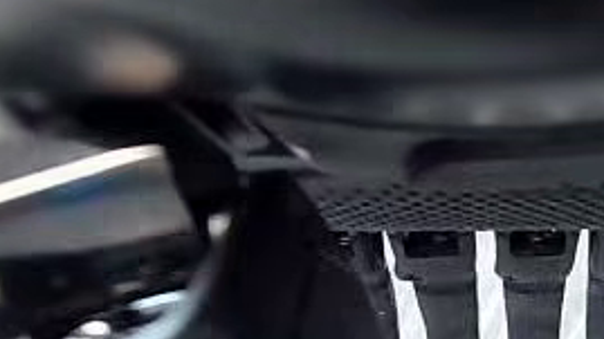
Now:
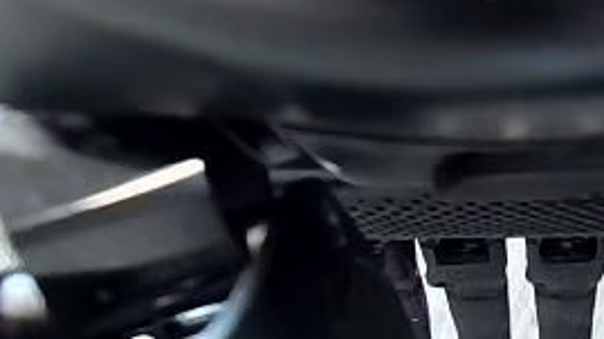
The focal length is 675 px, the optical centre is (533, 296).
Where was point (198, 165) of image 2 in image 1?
moved
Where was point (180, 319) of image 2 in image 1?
moved
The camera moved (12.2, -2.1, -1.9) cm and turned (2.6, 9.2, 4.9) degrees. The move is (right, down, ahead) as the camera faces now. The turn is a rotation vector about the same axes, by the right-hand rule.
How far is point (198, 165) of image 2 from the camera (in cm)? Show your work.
Match in image 1: it moved, so can't triangulate
Depth by eye: about 5.6 cm
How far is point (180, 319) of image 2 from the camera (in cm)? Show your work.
Match in image 1: it moved, so can't triangulate
Depth by eye: about 6.0 cm
